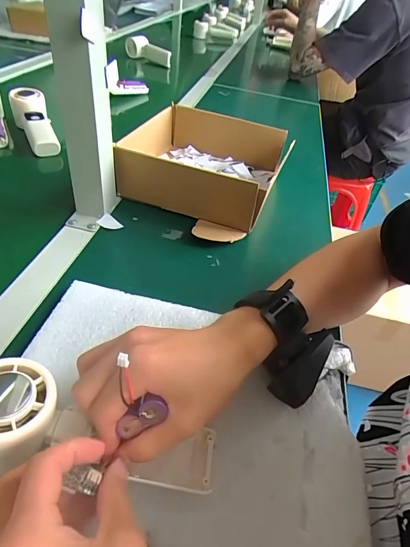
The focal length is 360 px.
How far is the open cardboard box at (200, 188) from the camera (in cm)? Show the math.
Opposite edges: (115, 143), (258, 215)
Physical size ~ 23.9 cm
Size in pixels = sqrt((258 - 115)**2 + (215 - 143)**2) = 160 px
Depth = focal length * physical size / size in pixels = 360 * 23.9 / 160 = 53.8 cm
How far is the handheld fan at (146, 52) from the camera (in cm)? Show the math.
Opposite edges: (124, 43), (171, 56)
Physical size ~ 15.1 cm
Size in pixels = sqrt((171 - 124)**2 + (56 - 43)**2) = 49 px
Depth = focal length * physical size / size in pixels = 360 * 15.1 / 49 = 110.9 cm
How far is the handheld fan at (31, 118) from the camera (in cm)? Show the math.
Opposite edges: (22, 87), (45, 157)
Physical size ~ 12.7 cm
Size in pixels = sqrt((45 - 22)**2 + (157 - 87)**2) = 74 px
Depth = focal length * physical size / size in pixels = 360 * 12.7 / 74 = 61.8 cm
